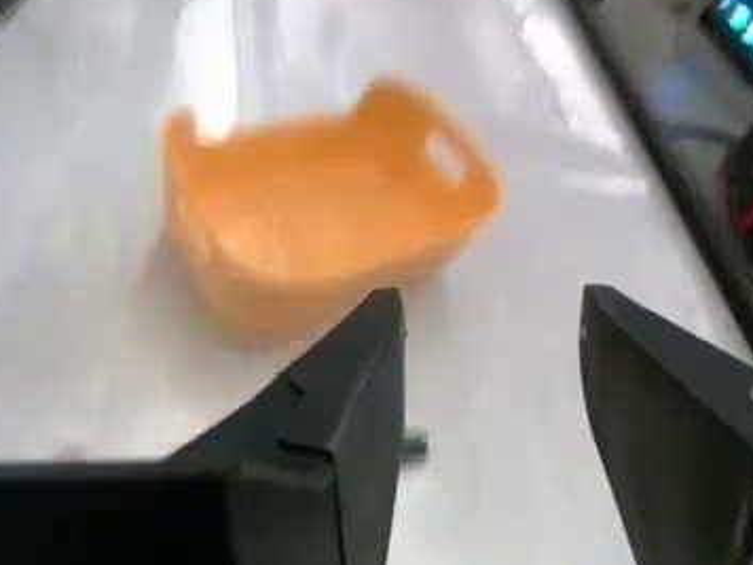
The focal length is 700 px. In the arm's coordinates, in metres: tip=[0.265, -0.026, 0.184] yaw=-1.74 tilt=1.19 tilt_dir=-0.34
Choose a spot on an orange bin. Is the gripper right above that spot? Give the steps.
Orange bin: pixel (324, 214)
Going straight down, the gripper lands: below the picture
Offset right in the picture ≈ 0.009 m
Offset up in the picture ≈ 0.198 m
Picture right, in the arm's axes = (cos(yaw), sin(yaw)) = (cos(-1.74), sin(-1.74)) = (-0.168, -0.986)
Picture up, in the arm's axes = (-sin(yaw), cos(yaw)) = (0.986, -0.168)
Move = offset right × picture right + offset up × picture up = 0.009 × (-0.168, -0.986) + 0.198 × (0.986, -0.168) = (0.194, -0.042) m
Target = tip + move = (0.265, -0.026) + (0.194, -0.042) = (0.459, -0.068) m
Distance to move = √(0.194² + (-0.042)²) = 0.198 m
Lined up (within 0.02 m)? 0.198 ≥ 0.02, so no
